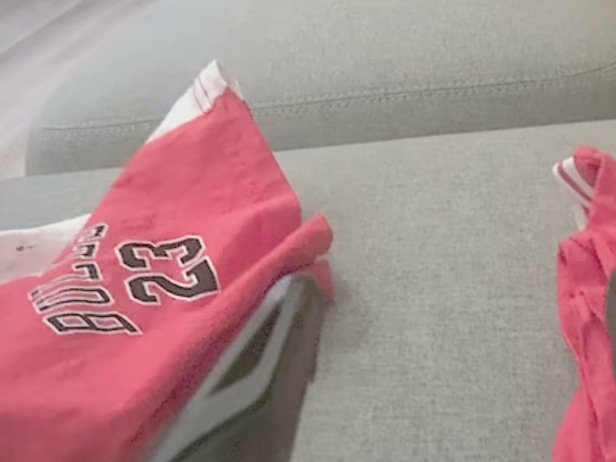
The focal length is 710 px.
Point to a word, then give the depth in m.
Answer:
(85, 300), 0.253 m

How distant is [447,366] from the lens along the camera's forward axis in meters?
0.220

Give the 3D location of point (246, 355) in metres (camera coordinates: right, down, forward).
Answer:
(-0.008, 0.016, 0.094)

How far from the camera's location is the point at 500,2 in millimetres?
603

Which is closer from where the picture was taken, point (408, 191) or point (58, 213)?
point (408, 191)

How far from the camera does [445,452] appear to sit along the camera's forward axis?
7.62 inches

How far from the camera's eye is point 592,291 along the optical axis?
185mm

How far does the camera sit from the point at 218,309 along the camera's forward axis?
24.1cm

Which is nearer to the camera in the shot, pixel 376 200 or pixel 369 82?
pixel 376 200

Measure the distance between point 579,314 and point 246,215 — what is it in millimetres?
141

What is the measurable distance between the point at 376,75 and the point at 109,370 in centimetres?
39.4

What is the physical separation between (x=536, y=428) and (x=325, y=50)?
460 mm

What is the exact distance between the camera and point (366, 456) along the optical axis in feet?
0.659

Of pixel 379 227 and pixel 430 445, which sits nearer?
pixel 430 445

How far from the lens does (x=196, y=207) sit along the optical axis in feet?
0.974

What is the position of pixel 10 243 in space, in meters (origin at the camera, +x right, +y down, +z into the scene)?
(-0.122, 0.005, 0.327)

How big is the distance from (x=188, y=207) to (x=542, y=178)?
15.4 centimetres

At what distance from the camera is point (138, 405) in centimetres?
21.2
